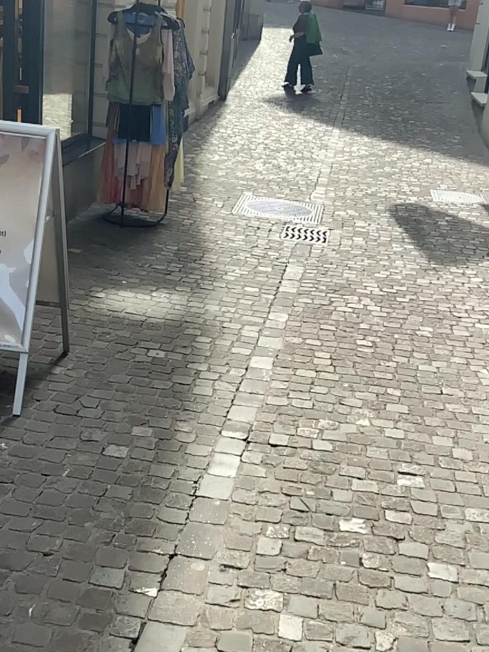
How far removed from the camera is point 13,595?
8.35 feet

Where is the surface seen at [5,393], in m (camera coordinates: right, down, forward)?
(-0.99, 0.28, 3.83)

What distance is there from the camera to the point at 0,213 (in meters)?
3.78

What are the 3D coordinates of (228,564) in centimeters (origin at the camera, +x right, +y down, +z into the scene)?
(-5, 73, 282)

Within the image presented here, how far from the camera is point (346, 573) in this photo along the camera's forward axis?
9.28 feet

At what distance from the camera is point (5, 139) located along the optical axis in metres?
3.81

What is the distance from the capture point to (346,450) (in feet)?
12.1

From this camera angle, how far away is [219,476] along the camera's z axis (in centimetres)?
337

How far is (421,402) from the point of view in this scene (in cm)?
423

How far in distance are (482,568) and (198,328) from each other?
2.29m

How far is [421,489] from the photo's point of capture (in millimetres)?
3421

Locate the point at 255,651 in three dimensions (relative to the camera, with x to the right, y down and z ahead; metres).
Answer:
(0.03, 0.86, 2.42)

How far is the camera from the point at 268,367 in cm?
440
